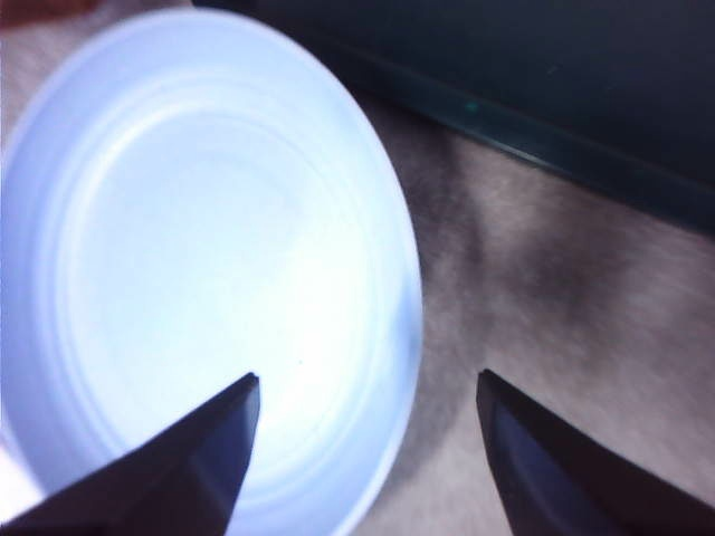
plate position in the image - x=200, y=223
measured depth of the spot at pixel x=123, y=39 - 17.5 centimetres.
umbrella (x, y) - Can't see any umbrella.
